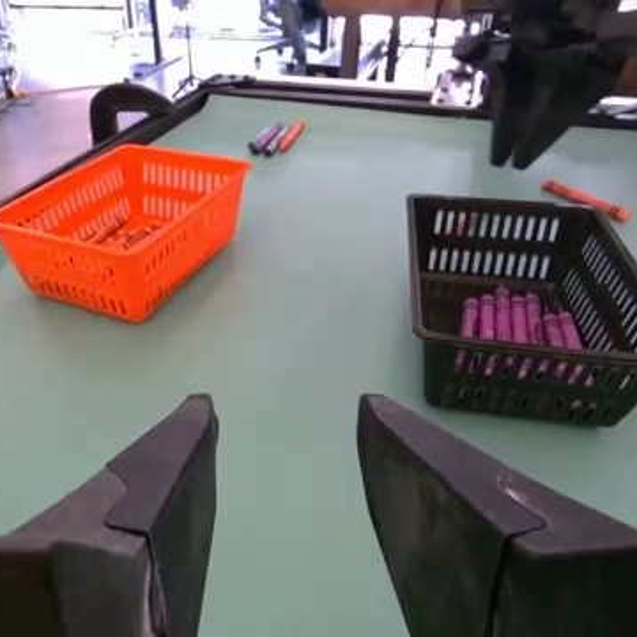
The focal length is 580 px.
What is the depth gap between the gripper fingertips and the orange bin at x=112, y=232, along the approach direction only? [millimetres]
around 354 millimetres

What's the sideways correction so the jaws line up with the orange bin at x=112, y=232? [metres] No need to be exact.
left by 0.11 metres

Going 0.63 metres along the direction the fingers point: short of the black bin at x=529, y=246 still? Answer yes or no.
no

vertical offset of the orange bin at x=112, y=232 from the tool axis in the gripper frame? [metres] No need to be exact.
down by 0.03 metres

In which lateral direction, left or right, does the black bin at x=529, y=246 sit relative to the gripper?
right

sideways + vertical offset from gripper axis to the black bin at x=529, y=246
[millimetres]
right by 183 millimetres, down by 26 millimetres

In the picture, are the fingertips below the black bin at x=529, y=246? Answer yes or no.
yes

